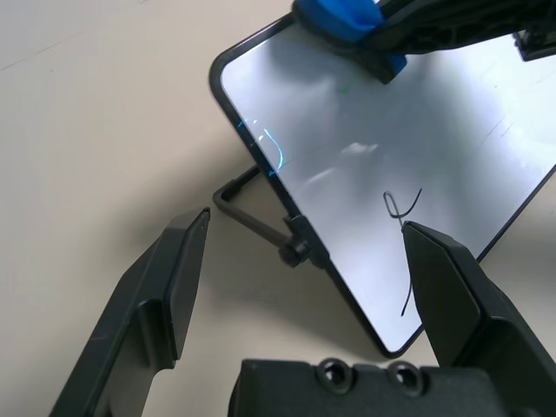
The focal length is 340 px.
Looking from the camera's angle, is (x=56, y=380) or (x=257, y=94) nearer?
(x=257, y=94)

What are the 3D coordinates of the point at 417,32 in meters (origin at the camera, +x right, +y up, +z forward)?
(0.066, 0.084, 0.160)

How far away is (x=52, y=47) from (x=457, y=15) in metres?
0.342

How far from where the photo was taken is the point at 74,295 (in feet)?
0.809

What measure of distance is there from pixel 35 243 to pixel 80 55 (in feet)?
0.590

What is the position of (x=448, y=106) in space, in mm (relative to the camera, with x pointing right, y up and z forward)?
(113, 69, 225)

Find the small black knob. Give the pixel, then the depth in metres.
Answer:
[295, 253], 0.174 metres

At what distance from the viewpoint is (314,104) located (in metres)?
0.177

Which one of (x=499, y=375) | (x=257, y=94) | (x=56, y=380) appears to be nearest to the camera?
(x=499, y=375)

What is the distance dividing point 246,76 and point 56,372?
226 mm

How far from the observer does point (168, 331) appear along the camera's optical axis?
0.269ft

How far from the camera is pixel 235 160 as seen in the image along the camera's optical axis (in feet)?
0.939

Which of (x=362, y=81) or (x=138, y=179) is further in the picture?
(x=138, y=179)

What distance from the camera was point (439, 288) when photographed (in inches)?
3.86

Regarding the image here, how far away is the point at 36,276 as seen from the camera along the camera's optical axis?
25.2 centimetres

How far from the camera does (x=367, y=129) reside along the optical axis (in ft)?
0.639

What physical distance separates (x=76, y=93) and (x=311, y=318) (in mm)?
280

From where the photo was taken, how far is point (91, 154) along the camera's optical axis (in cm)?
28.7
